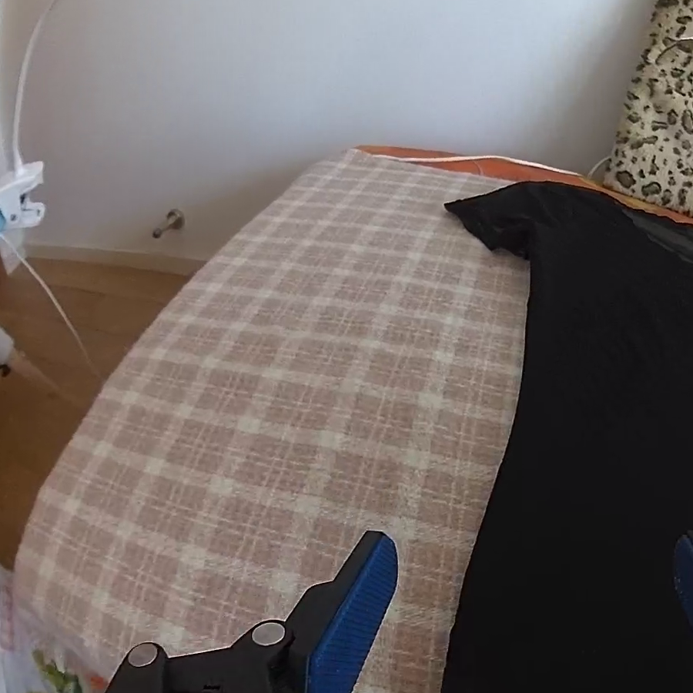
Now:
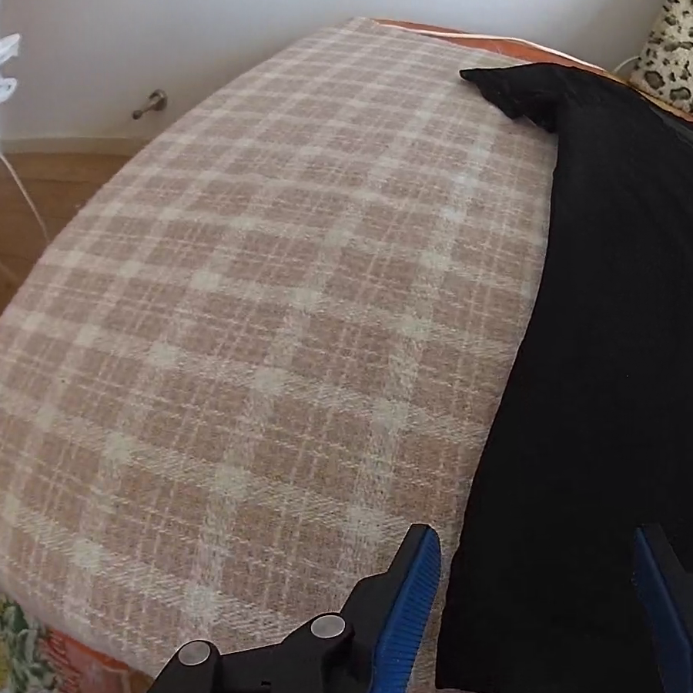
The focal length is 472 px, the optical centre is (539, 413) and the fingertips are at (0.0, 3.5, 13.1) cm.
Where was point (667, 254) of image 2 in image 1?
[630, 366]
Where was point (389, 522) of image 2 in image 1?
[404, 608]
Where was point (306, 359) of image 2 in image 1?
[334, 488]
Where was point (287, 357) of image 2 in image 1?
[320, 487]
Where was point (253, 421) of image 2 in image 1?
[299, 537]
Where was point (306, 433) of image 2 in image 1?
[339, 544]
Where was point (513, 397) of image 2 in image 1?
[496, 508]
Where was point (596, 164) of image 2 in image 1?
[565, 283]
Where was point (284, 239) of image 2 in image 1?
[308, 388]
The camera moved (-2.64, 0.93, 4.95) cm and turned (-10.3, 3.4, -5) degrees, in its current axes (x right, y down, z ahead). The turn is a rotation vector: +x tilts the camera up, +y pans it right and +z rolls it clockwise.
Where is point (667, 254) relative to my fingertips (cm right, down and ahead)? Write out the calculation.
Match in image 1: (630, 366)
Lens distortion: too large to triangulate
Depth ≈ 25.4 cm
Right of the camera ≈ 7.4 cm
Down from the camera ≈ -9.1 cm
Offset = (right, down, depth) − fingertips = (7.4, -9.1, 25.4) − (0.0, 3.5, 13.1) = (7.4, -12.6, 12.3) cm
Between the fingers? no
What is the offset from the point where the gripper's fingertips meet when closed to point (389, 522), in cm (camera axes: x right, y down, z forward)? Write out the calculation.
Match in image 1: (404, 608)
Lens distortion: too large to triangulate
Depth ≈ 13.9 cm
Right of the camera ≈ -4.7 cm
Down from the camera ≈ 3.4 cm
Offset = (right, down, depth) − fingertips = (-4.7, 3.4, 13.9) − (0.0, 3.5, 13.1) = (-4.7, -0.1, 0.8) cm
Between the fingers? maybe
